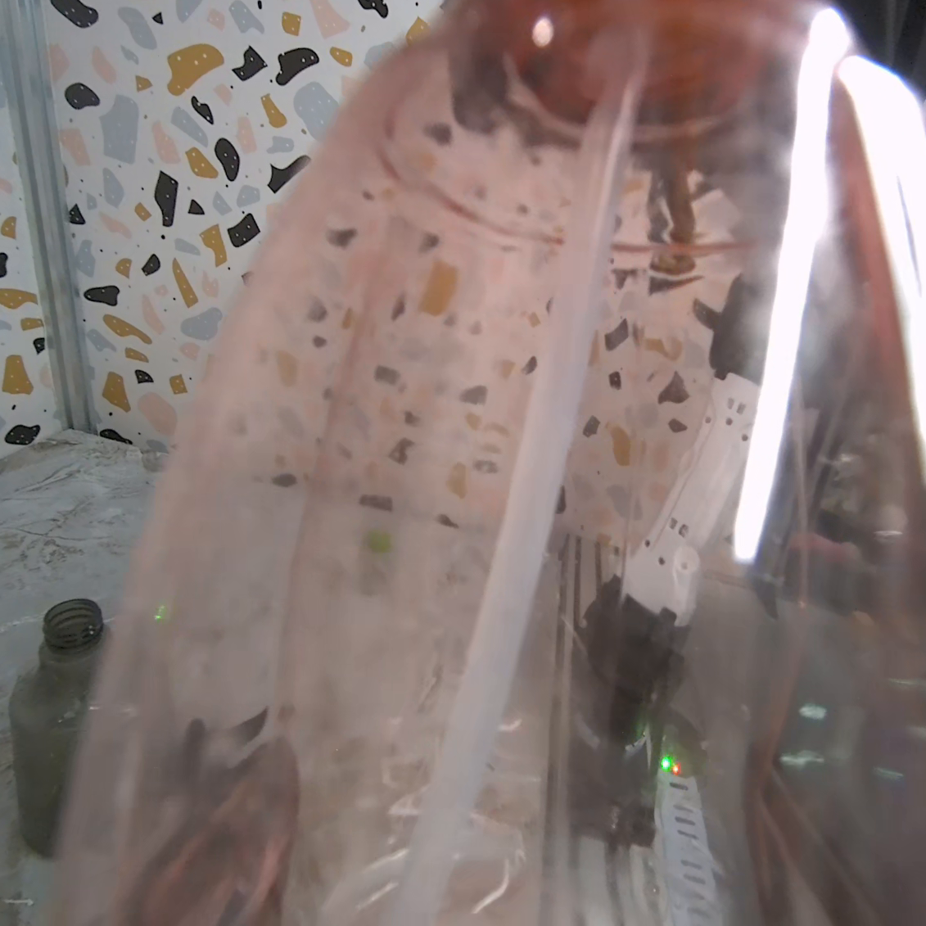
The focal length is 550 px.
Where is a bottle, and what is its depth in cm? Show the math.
Pixel: (52, 688)
Edges: (19, 824), (74, 599)
Span in pixels = sqrt((74 - 19)^2 + (824 - 599)^2) = 232 px
True span ≈ 13.8 cm
Depth = focal length * true span / span in pixels = 550 * 13.8 / 232 = 32.7 cm
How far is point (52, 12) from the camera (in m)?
0.649
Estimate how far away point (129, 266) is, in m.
0.751
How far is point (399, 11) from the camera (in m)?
0.619
